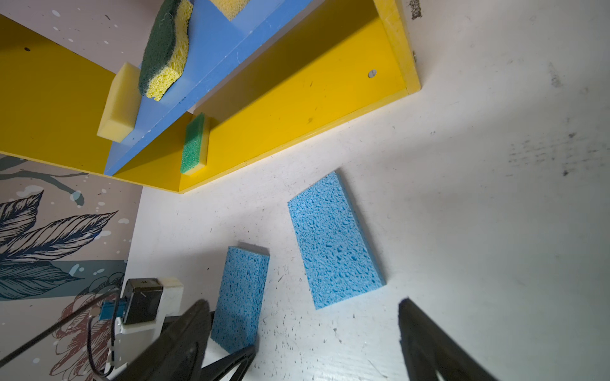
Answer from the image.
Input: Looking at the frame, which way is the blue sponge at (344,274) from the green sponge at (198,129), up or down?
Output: Down.
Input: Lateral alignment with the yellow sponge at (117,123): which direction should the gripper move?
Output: Left.
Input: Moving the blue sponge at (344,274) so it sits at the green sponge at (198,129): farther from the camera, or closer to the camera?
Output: Farther.
